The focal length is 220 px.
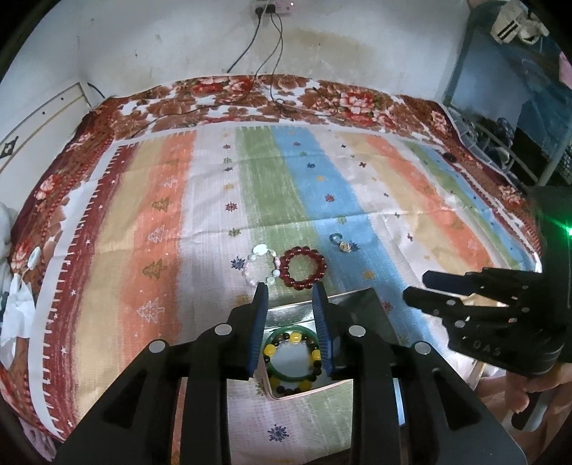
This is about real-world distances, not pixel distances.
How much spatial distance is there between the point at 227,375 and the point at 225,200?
359 mm

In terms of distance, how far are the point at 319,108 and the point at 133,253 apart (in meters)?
0.84

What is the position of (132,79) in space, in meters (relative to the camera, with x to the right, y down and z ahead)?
(-0.766, -0.759, 0.648)

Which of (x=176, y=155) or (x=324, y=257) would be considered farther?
(x=176, y=155)

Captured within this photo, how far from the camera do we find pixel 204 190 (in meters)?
0.40

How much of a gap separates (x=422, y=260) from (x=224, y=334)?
1.285 feet

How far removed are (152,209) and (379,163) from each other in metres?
0.57

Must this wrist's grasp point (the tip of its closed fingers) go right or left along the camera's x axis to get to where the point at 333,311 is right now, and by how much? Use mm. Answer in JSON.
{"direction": "right", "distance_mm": 20}

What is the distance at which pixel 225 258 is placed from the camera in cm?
31.3

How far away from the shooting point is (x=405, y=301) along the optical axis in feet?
0.53

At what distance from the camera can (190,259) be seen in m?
0.30

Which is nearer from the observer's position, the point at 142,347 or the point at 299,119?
the point at 142,347

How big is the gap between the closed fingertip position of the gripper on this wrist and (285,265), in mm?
191

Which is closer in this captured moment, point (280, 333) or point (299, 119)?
point (280, 333)

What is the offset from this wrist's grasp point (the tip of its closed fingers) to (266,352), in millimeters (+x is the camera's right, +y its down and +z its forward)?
(-26, 98, 95)

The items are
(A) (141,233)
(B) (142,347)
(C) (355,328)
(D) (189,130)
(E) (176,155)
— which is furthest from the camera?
(D) (189,130)

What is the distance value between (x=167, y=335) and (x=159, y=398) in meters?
0.22

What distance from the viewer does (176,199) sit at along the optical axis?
375 millimetres

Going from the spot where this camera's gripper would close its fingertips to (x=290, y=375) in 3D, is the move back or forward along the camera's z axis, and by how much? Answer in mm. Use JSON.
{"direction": "forward", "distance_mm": 89}

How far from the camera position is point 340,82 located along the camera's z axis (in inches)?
35.86

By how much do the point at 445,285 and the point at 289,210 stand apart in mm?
288

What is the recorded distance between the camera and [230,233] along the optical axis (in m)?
0.34

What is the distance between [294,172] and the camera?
1.550ft

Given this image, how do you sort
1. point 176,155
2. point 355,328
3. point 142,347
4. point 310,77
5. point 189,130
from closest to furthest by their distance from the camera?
point 355,328 < point 142,347 < point 176,155 < point 189,130 < point 310,77

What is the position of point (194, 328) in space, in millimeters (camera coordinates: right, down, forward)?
(-117, 113, 235)

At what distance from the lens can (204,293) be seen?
0.888 feet

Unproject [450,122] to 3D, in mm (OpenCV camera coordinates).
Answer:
(958, -679, 915)
